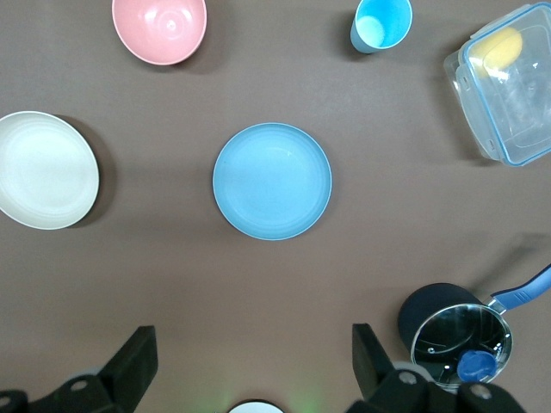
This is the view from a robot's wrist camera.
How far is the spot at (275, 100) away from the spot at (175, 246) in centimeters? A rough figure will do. 31 centimetres
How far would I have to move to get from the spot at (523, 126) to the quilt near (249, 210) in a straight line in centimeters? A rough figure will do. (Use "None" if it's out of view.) None
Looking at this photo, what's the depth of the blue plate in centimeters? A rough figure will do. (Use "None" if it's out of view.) 57 centimetres
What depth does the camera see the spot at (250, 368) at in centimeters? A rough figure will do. 65 centimetres
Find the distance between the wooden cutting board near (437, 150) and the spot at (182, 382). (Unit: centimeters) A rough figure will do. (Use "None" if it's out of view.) None
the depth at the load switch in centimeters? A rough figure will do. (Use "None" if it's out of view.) None
